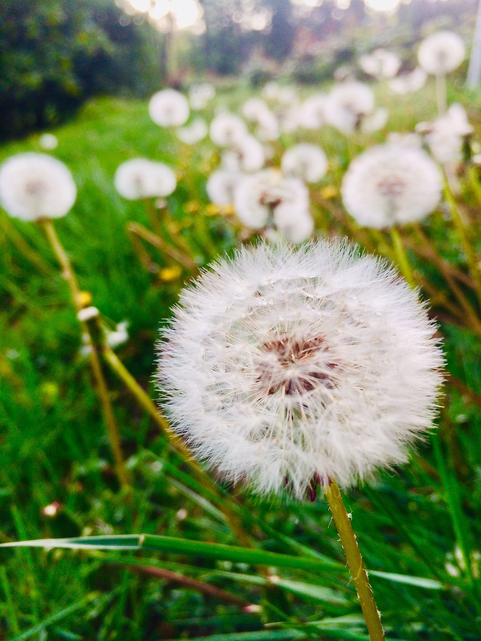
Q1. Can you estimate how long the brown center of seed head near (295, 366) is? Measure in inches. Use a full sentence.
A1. The estimated length of the brown center of seed head near (295, 366) is 0.5 inches.

